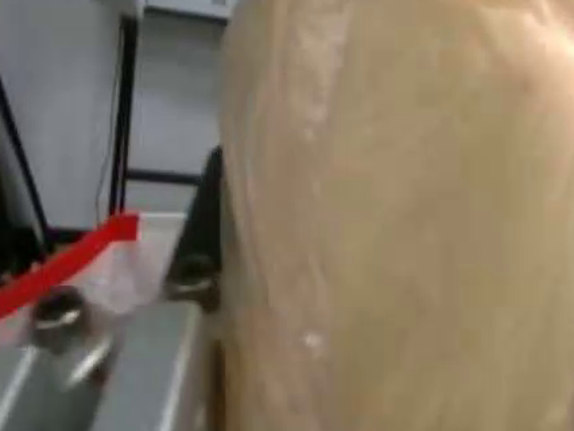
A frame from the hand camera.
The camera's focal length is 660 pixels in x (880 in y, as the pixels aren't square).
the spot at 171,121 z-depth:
2.92m
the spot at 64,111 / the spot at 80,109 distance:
0.06m
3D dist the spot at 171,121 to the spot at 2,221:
0.71m
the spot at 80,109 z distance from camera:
2.86m
